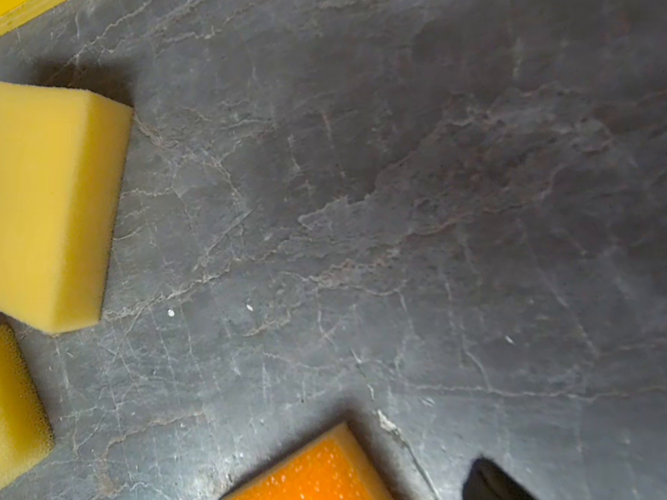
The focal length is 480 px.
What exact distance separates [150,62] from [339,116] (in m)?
0.092

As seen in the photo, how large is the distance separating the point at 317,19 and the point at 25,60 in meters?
0.162

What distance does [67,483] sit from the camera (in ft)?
0.720

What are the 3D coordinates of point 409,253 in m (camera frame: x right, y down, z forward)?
(0.024, 0.001, 0.176)

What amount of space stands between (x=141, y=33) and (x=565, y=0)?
0.533 feet

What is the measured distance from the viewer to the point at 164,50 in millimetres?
200

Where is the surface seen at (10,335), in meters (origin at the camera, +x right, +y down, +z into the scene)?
(-0.170, 0.043, 0.225)

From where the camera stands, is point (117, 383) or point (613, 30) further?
point (117, 383)

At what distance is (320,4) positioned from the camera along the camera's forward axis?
18.1 cm

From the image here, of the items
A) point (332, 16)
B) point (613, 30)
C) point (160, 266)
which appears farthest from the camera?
point (160, 266)

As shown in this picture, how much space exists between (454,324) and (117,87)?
171 mm

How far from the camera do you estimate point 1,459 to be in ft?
0.653

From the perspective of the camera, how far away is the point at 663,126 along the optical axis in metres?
0.158

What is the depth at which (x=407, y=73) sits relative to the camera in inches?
6.87

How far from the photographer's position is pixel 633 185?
0.526 feet

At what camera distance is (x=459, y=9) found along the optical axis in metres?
0.170

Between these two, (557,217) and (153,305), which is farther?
(153,305)

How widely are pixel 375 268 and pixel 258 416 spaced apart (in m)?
0.073

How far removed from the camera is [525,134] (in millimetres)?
167

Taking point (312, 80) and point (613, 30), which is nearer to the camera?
point (613, 30)

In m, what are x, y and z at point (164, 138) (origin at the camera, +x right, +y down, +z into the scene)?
(-0.076, -0.047, 0.201)

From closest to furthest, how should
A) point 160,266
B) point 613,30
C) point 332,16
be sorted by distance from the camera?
point 613,30
point 332,16
point 160,266

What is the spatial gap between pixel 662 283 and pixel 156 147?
0.180m
